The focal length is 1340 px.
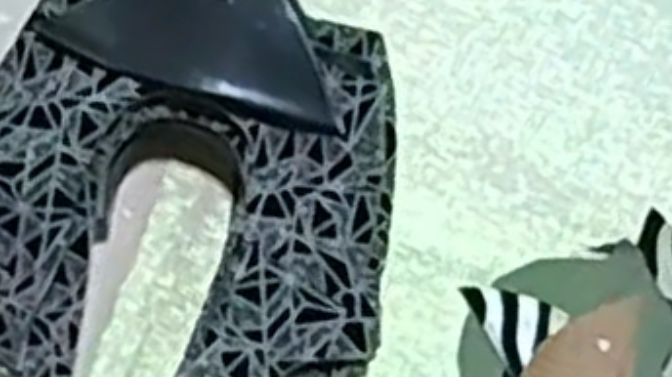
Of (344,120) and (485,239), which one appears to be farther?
(485,239)

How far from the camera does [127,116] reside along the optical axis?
1.908 ft

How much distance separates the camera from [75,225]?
1.907 ft

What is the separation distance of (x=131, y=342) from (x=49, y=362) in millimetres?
39

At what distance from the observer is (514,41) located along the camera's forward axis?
0.68 meters

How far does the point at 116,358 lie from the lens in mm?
602

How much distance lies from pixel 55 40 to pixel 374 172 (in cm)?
14.8

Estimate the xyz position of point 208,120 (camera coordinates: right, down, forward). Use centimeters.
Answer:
(-5.6, -3.0, 58.4)

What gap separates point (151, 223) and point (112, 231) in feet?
0.06

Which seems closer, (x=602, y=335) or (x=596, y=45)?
(x=602, y=335)

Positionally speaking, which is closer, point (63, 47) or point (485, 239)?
point (63, 47)

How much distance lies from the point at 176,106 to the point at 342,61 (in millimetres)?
75

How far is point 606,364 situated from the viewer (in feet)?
1.96

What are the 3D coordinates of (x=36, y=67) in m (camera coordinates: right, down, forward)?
(-0.129, -0.052, 0.572)

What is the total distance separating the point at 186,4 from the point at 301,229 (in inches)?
4.26

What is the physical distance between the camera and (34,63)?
1.877 feet

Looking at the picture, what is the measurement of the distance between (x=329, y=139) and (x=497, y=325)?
0.12 metres

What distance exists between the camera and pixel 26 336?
584 mm

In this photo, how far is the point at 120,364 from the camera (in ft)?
1.97

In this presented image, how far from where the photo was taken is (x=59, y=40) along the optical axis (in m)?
0.57

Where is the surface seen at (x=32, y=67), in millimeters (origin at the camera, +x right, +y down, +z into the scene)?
(-131, -52, 572)
